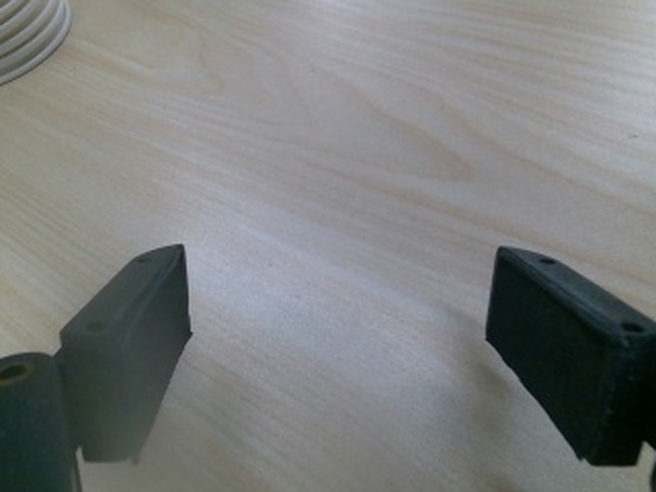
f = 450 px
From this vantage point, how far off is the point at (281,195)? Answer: about 0.142m
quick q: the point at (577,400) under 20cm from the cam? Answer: yes
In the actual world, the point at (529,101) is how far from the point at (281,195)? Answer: about 0.091m
